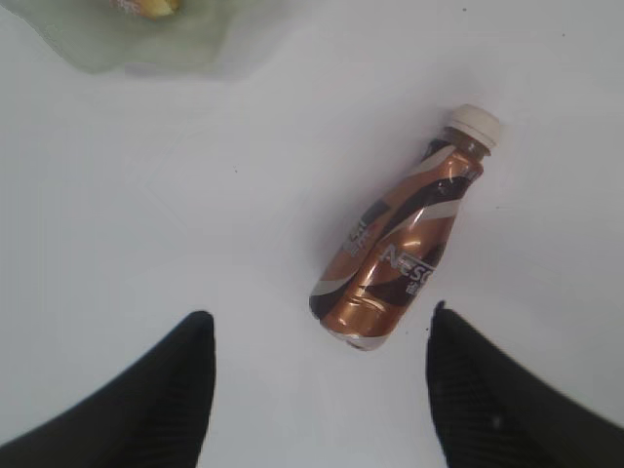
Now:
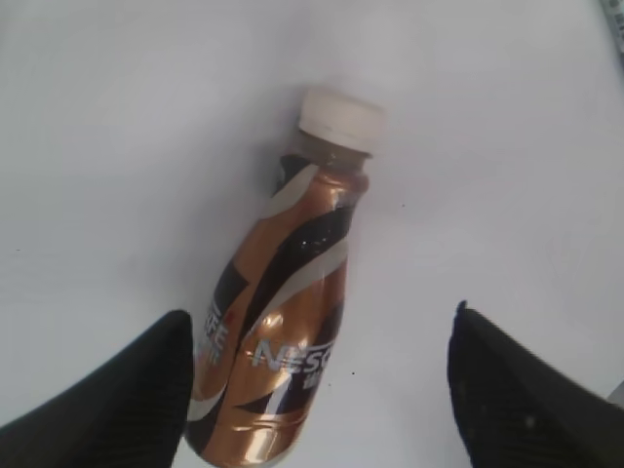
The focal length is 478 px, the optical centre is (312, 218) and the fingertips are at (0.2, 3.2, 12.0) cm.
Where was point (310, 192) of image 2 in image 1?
[445, 162]
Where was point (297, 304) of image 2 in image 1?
[419, 229]
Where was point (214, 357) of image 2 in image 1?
[355, 251]
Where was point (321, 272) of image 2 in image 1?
[439, 214]
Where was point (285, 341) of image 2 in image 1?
[405, 250]
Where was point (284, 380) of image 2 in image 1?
[396, 277]
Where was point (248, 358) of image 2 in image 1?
[378, 255]
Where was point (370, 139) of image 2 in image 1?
[493, 141]
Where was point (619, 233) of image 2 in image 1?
out of view
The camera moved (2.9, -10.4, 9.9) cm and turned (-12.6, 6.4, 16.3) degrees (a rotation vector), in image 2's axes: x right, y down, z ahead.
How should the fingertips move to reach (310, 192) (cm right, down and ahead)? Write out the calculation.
Match in image 1: (445, 162)
Lens distortion: small
With the camera's turn undone = (445, 162) rotated by (12.6, -6.4, -16.3) degrees = (359, 25)
Parallax in y = 25 - 192 = -167 px
Pixels from centre = 25 - 218 = -193 px
Depth = (focal length × move down - pixels from centre × move ahead) / parallax = (478 × (-10.4) - (-193) × 9.9) / (-167) = (-4971.2 - (-1910.7)) / (-167) = -3060.5 / (-167) = 18.3 cm
Right of the camera = (x - centre x) × depth / focal length = (310 - 312) × 18.3 / 478 = -0.1 cm
Down from the camera = (y - centre y) × depth / focal length = (192 - 218) × 18.3 / 478 = -1.0 cm
Offset = (right, down, depth) - fingertips = (-0.1, -1.0, 18.3) - (0.2, 3.2, 12.0) = (-0.3, -4.2, 6.3) cm
If I closed now, would that point be between the fingertips? no
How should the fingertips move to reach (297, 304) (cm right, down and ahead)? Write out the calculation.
Match in image 1: (419, 229)
Lens distortion: small
With the camera's turn undone = (419, 229) rotated by (12.6, -6.4, -16.3) degrees = (350, 101)
Parallax in y = 101 - 304 = -203 px
Pixels from centre = 101 - 218 = -117 px
Depth = (focal length × move down - pixels from centre × move ahead) / parallax = (478 × (-10.4) - (-117) × 9.9) / (-203) = (-4971.2 - (-1158.3)) / (-203) = -3812.9 / (-203) = 18.8 cm
Right of the camera = (x - centre x) × depth / focal length = (297 - 312) × 18.8 / 478 = -0.6 cm
Down from the camera = (y - centre y) × depth / focal length = (304 - 218) × 18.8 / 478 = 3.4 cm
Offset = (right, down, depth) - fingertips = (-0.6, 3.4, 18.8) - (0.2, 3.2, 12.0) = (-0.8, 0.2, 6.8) cm
If I closed now, would that point be between the fingertips? no
